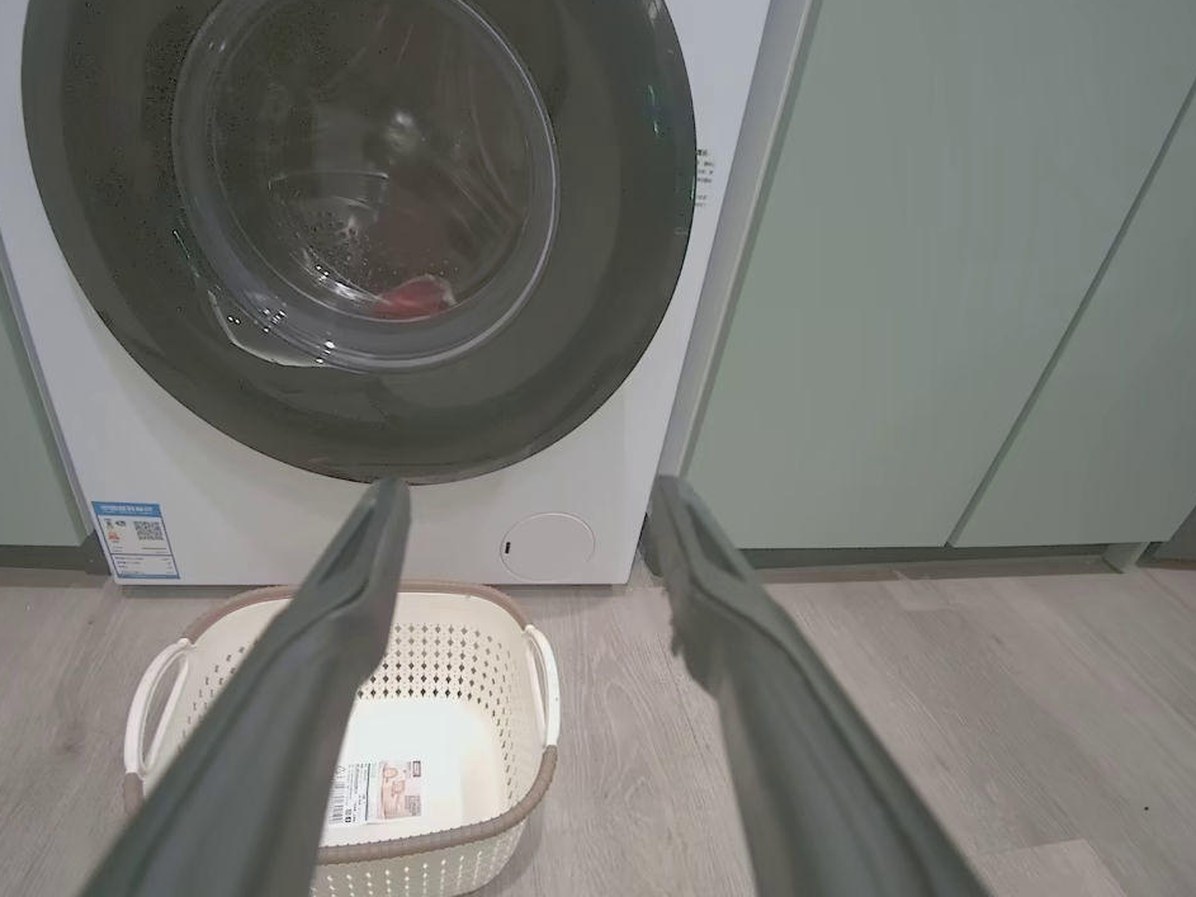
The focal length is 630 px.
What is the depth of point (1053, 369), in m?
0.731
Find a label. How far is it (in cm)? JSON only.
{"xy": [131, 527], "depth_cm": 67.2}
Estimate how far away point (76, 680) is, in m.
0.642
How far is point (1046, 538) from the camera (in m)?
0.899
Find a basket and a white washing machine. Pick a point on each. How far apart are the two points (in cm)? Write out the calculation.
Basket: at (458, 695), depth ≈ 64.4 cm
White washing machine: at (357, 188), depth ≈ 53.9 cm
Offset in the image plane ≈ 49.2 cm
Depth offset = 64.4 − 53.9 = 10.5 cm
Distance = √(offset in the image plane² + depth offset²) = √(49.2² + 10.5²) = 50.3 cm
